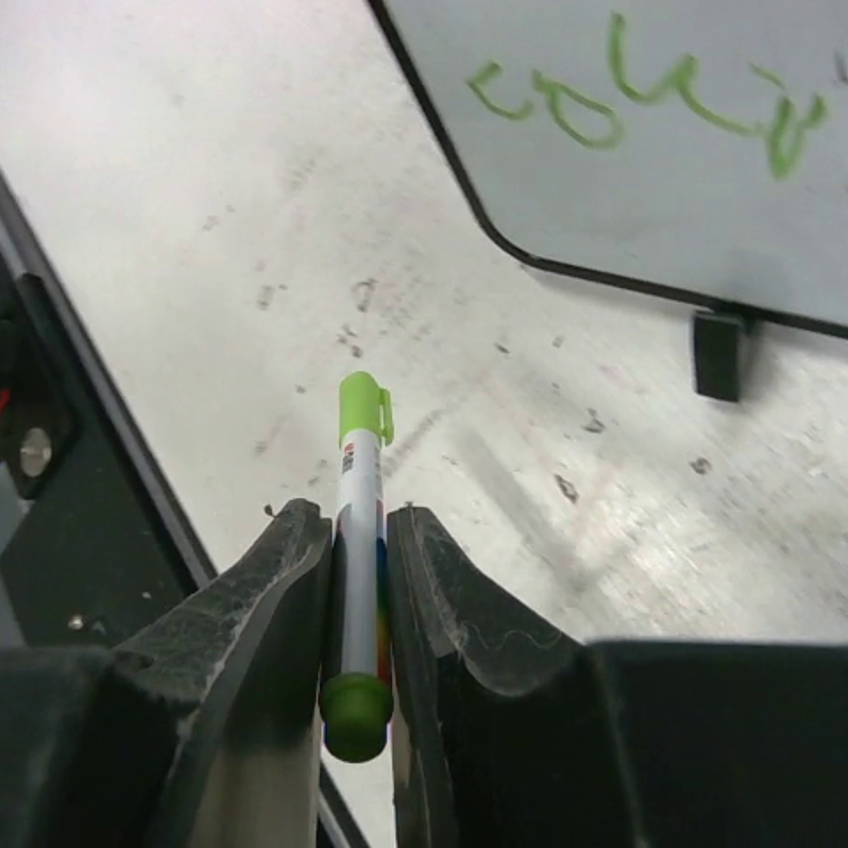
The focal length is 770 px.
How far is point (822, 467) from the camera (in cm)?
21.5
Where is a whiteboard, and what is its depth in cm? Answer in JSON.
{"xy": [838, 163], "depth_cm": 15.3}
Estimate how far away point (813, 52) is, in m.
0.14
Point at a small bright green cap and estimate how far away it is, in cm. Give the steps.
Pixel: (354, 693)
Edges: (355, 673), (355, 762)
Apparent span = 762 - 673 = 89 px
Actual span ~ 1.1 cm
Distance = focal length * actual span / apparent span = 770 * 1.1 / 89 = 9.5 cm
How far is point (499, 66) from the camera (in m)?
0.18
